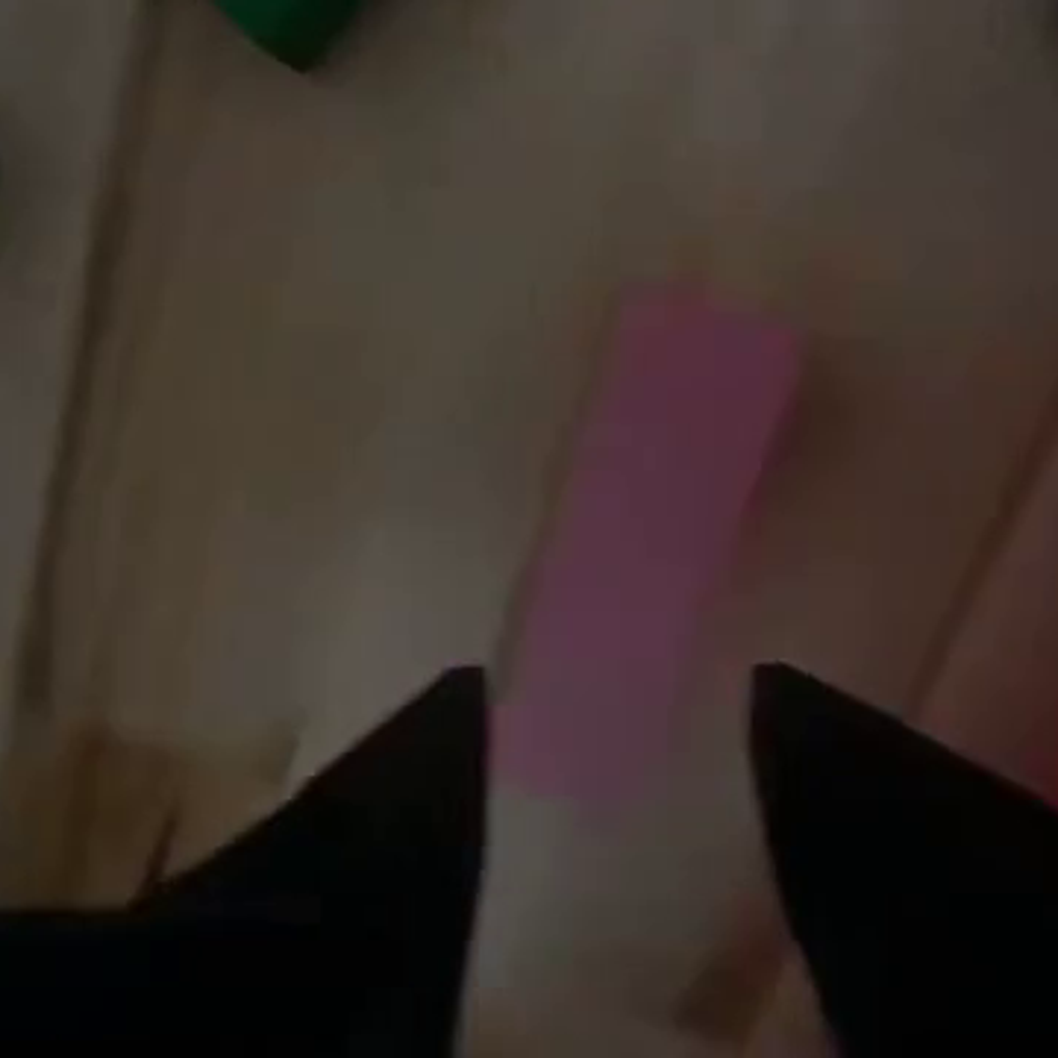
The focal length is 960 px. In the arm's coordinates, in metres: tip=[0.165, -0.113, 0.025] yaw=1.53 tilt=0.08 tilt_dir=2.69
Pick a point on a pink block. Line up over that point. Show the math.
Pink block: pixel (650, 530)
Spot straight below the gripper: (599, 623)
Offset right in the picture ≈ 0.006 m
Offset up in the picture ≈ 0.014 m
Picture right, in the arm's axes = (cos(yaw), sin(yaw)) = (cos(1.53), sin(1.53)) = (0.041, 0.999)
Picture up, in the arm's axes = (-sin(yaw), cos(yaw)) = (-0.999, 0.041)
Move = offset right × picture right + offset up × picture up = 0.006 × (0.041, 0.999) + 0.014 × (-0.999, 0.041) = (-0.014, 0.007) m
Target = tip + move = (0.165, -0.113) + (-0.014, 0.007) = (0.151, -0.106) m
Length of the move = √((-0.014)² + 0.007²) = 0.016 m
Lined up before the move (within 0.02 m)? 0.016 < 0.02, so yes
